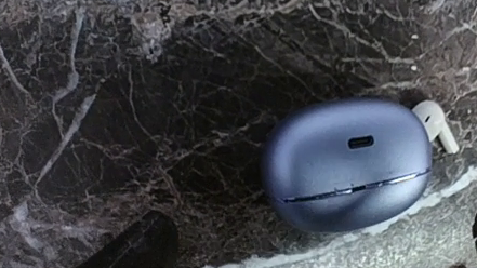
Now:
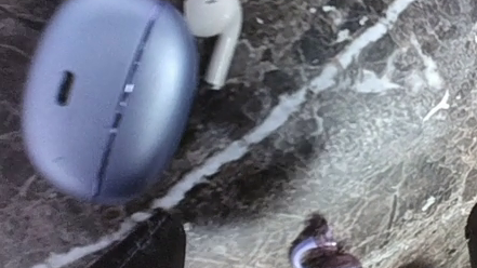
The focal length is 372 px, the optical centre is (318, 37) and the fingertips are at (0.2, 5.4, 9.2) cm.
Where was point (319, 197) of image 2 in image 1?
[469, 249]
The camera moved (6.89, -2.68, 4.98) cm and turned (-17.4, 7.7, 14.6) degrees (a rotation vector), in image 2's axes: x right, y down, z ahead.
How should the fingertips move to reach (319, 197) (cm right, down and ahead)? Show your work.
In image 1: (469, 249)
Lens distortion: too large to triangulate
Depth ~ 13.2 cm
Right of the camera ~ 0.0 cm
Down from the camera ~ 6.1 cm
From the fingertips = (right, down, depth) - fingertips = (0.0, 6.1, 13.2) - (0.2, 5.4, 9.2) = (-0.2, 0.7, 4.0) cm
Would the fingertips close on that exact spot? no
